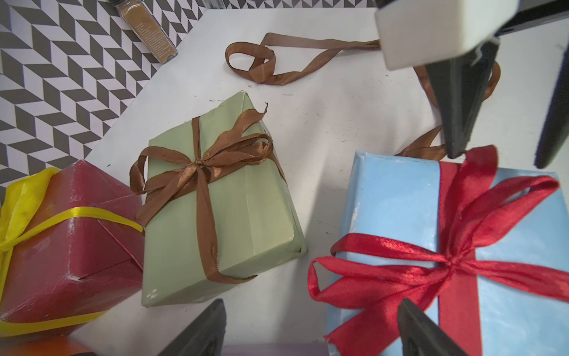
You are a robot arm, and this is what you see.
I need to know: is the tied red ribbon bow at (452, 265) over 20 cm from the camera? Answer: no
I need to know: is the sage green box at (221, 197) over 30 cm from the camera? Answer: no
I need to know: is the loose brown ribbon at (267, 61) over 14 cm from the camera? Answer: yes
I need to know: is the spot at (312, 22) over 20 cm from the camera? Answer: yes
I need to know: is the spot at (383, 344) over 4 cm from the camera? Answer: yes
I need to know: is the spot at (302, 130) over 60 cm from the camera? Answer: no
